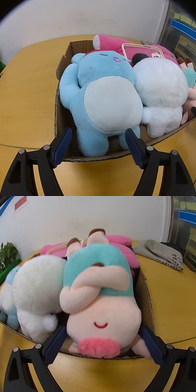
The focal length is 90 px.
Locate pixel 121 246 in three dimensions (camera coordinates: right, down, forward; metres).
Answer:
(0.049, -0.106, 0.180)

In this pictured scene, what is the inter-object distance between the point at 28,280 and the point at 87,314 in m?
0.114

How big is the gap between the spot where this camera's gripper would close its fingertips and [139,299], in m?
0.086

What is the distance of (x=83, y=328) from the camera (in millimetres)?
90

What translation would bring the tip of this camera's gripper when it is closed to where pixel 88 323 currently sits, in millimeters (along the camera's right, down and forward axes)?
(-18, -14, -38)

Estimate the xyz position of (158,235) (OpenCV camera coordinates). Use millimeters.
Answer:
(499, -510, 529)

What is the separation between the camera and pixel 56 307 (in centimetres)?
14.7

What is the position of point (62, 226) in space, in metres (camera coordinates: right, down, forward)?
(-0.308, -0.581, 0.592)

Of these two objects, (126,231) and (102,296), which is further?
(126,231)

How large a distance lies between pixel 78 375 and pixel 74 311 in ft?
0.430

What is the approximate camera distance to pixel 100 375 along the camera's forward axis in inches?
4.53

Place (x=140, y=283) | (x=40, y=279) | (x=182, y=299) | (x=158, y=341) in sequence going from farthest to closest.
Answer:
1. (x=182, y=299)
2. (x=140, y=283)
3. (x=40, y=279)
4. (x=158, y=341)

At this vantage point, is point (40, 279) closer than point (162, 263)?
Yes

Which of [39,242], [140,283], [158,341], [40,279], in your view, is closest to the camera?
[158,341]

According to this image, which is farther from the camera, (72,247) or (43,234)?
(43,234)

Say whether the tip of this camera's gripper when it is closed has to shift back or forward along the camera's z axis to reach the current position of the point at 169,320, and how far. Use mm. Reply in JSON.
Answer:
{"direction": "forward", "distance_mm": 41}

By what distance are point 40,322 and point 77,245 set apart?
14.0cm

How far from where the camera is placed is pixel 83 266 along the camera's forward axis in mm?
106

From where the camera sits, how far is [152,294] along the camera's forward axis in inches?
8.94

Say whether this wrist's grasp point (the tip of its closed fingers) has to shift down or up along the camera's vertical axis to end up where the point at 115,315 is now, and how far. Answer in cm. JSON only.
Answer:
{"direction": "up", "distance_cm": 2.4}

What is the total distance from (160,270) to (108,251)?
32.5cm

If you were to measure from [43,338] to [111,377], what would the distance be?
5.61 inches

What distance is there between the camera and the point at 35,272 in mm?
123

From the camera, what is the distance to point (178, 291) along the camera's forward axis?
22.6 centimetres

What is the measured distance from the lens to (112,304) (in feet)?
0.288

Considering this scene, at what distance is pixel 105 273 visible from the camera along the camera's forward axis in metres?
0.088
